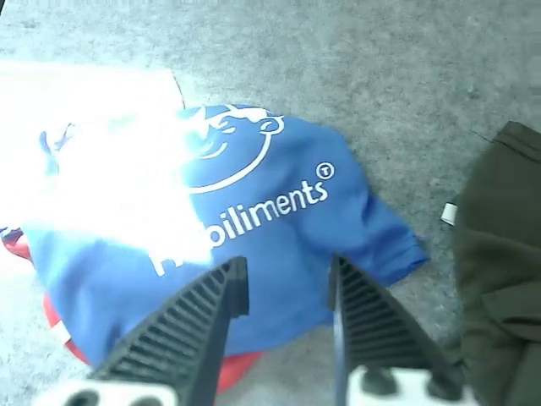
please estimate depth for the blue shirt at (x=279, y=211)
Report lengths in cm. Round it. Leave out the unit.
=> 26
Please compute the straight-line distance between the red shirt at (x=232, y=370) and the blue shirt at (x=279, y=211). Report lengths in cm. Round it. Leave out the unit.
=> 12
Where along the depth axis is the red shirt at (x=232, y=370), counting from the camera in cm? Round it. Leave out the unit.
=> 28
